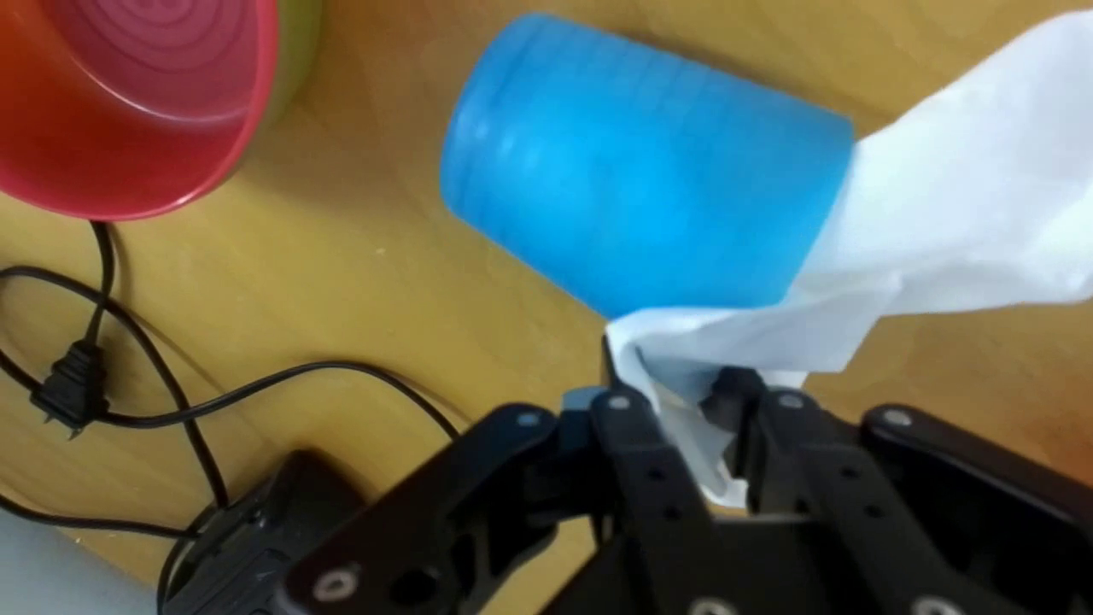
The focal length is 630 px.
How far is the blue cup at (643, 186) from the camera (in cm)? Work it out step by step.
Physical size ≈ 8.8 cm
Opposite edges: (453, 118), (810, 246)
Apparent size = √((810 - 453)² + (246 - 118)²) = 379 px
Depth = focal length · physical size / apparent size = 630 · 8.8 / 379 = 14.6 cm
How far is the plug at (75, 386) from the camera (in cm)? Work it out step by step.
Physical size ≈ 2.8 cm
Opposite edges: (53, 365), (104, 413)
Apparent size = √((104 - 53)² + (413 - 365)²) = 70 px
Depth = focal length · physical size / apparent size = 630 · 2.8 / 70 = 25.2 cm
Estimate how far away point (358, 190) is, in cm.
21.5
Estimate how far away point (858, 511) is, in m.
0.089
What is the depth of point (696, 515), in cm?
8.8
